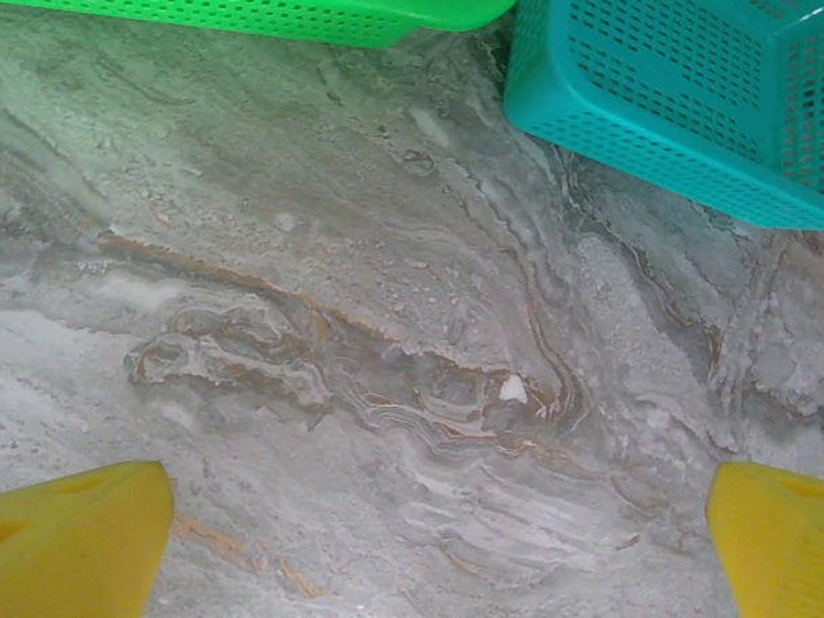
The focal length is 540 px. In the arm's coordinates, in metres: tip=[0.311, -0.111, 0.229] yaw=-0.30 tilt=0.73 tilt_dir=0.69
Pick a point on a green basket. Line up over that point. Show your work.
Green basket: at (285, 0)
Going straight down, the gripper lands at: (262, 410)
Error right in the picture ≈ -0.011 m, after correcting for the viewing angle (in raw pixels, the point is right of the landing spot)
Error up in the picture ≈ 0.172 m
Picture right, in the arm's axes = (cos(yaw), sin(yaw)) = (cos(-0.30), sin(-0.30)) = (0.955, -0.296)
Picture up, in the arm's axes = (-sin(yaw), cos(yaw)) = (0.296, 0.955)
Move = error right × picture right + error up × picture up = -0.011 × (0.955, -0.296) + 0.172 × (0.296, 0.955) = (0.040, 0.168) m
Goal = tip + move = (0.311, -0.111) + (0.040, 0.168) = (0.351, 0.057) m
Length of the move = √(0.040² + 0.168²) = 0.173 m
Already lined up (within 0.02 m)? 0.173 ≥ 0.02, so no
